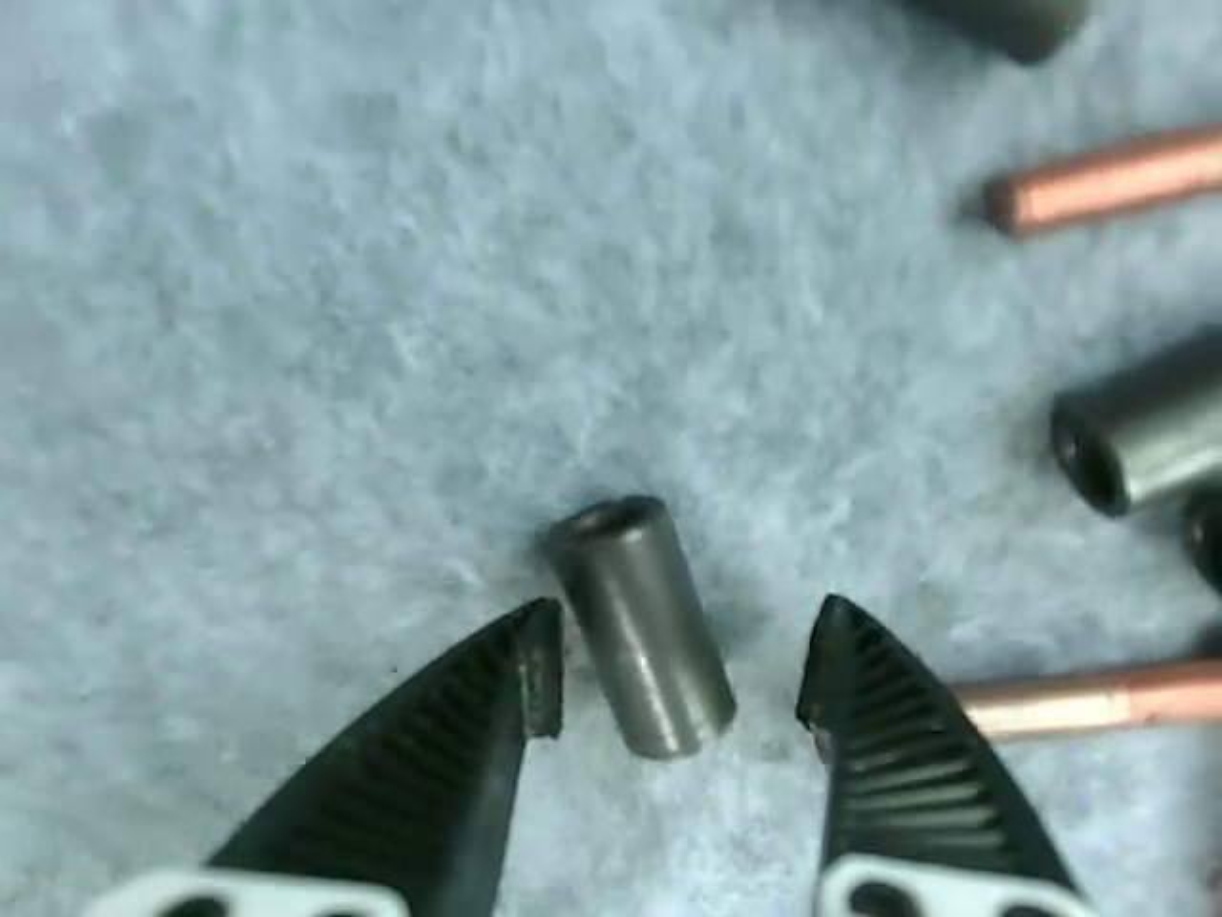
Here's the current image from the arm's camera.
I need the width of the dark sleeve. Measure in centimetres. Format: JSON
=> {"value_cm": 1.7}
Guess the length of the dark sleeve. Measure in centimetres. Format: JSON
=> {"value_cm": 3.7}
